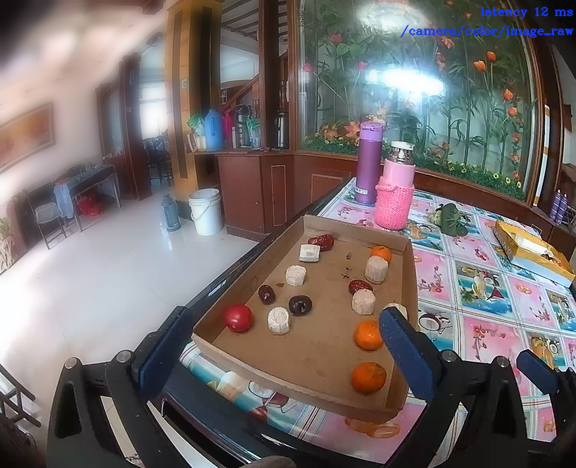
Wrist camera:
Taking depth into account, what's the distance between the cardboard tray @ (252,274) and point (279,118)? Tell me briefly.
156.5 centimeters or so.

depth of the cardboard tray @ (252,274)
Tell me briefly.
Looks like 28.4 centimeters.

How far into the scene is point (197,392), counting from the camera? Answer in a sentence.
I'd say 15.7 centimeters.

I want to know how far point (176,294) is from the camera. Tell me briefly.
About 129.0 centimeters.

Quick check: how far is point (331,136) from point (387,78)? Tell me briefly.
Around 59.2 centimeters.

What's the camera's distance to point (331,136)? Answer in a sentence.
I'd say 141.9 centimeters.

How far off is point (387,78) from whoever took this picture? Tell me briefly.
106.6 centimeters or so.

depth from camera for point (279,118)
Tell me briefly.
About 153.7 centimeters.

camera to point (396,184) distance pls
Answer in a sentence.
Point (396,184) sits about 40.1 centimeters away.

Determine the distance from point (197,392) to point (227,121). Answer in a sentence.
It comes to 202.1 centimeters.

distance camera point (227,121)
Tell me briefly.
Approximately 175.2 centimeters.

